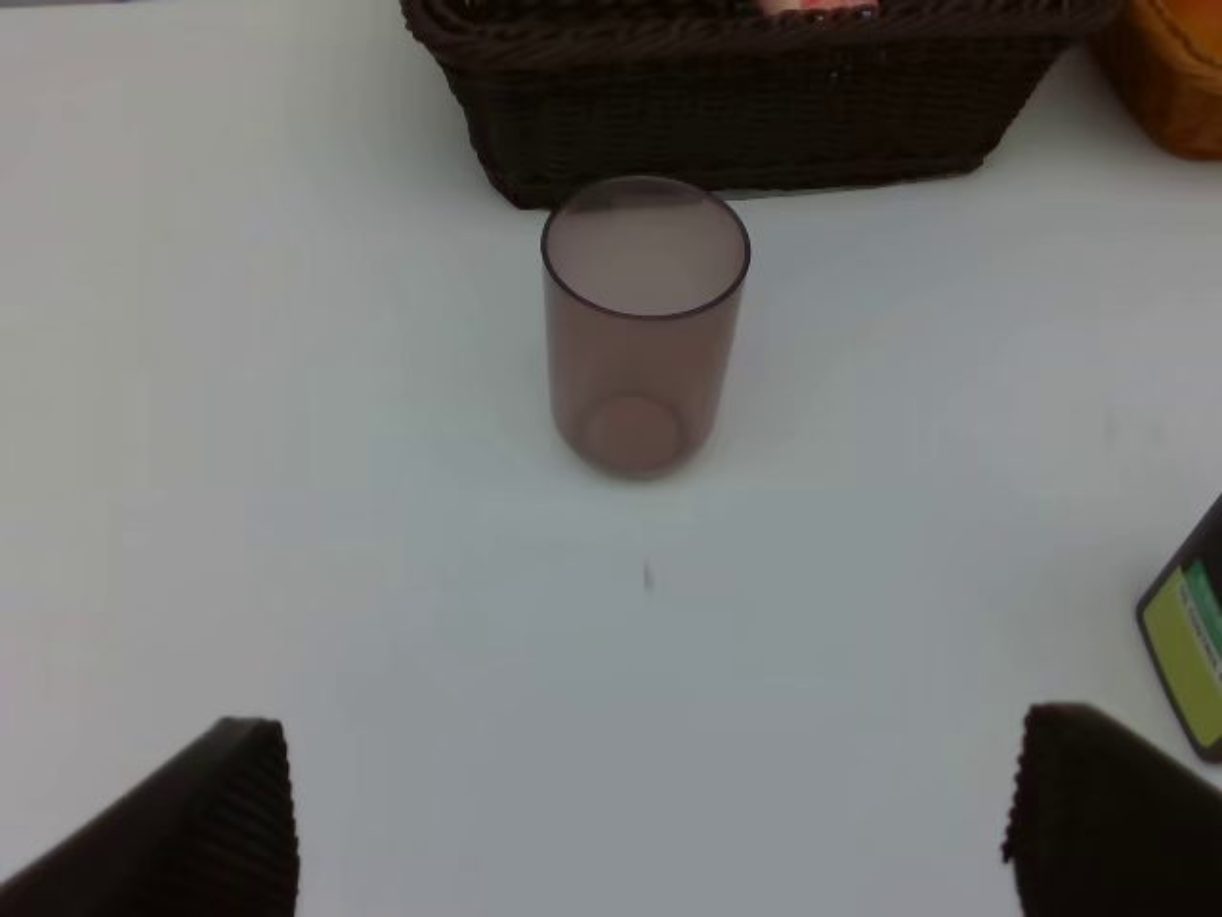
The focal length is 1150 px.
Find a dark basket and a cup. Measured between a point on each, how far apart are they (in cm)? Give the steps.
Dark basket: at (711, 94), depth ≈ 47.4 cm
Cup: at (646, 256), depth ≈ 39.9 cm
Offset across the image ≈ 8.4 cm
Depth offset = 47.4 − 39.9 = 7.5 cm
Straight-line distance = √(offset across the image² + depth offset²) = √(8.4² + 7.5²) = 11.3 cm
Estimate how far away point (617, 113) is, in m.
0.476
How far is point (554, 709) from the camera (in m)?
0.376
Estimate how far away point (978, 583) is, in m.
0.415
